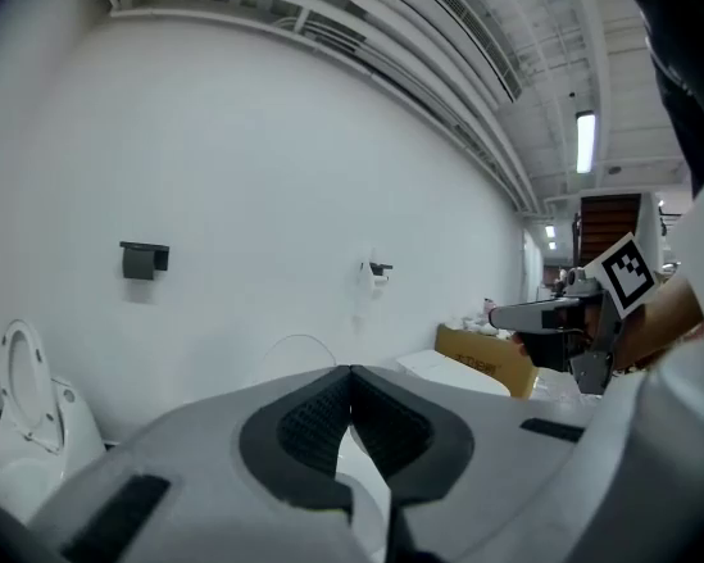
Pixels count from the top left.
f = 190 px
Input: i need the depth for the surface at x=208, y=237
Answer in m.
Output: about 0.698 meters
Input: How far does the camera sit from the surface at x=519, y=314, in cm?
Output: about 17.4 centimeters
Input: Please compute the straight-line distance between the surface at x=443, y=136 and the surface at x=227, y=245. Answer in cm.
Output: about 220.7 centimeters
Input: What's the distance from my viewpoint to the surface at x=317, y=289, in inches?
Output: about 39.5 inches
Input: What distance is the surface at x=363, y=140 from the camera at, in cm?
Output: about 108.2 centimeters
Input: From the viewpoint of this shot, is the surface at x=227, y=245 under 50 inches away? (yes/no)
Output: yes
